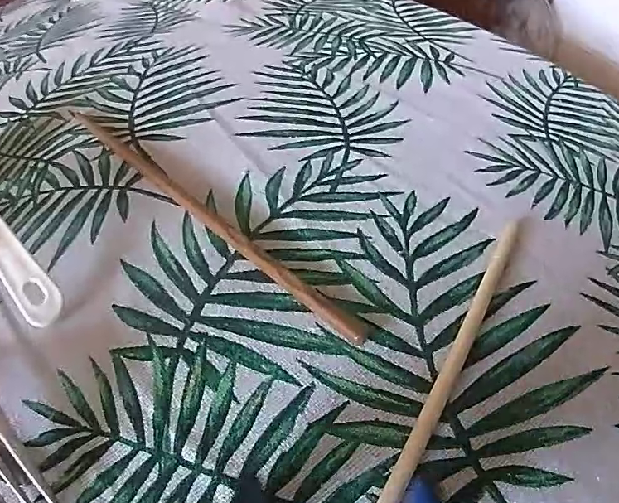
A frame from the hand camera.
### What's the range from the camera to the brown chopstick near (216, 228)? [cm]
The brown chopstick near (216, 228) sits about 17.9 cm away.

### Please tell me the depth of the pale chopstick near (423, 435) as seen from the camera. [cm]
Around 13.0 cm.

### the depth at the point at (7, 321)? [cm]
Looks like 16.0 cm.

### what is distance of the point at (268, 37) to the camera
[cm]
It's about 31.7 cm away.

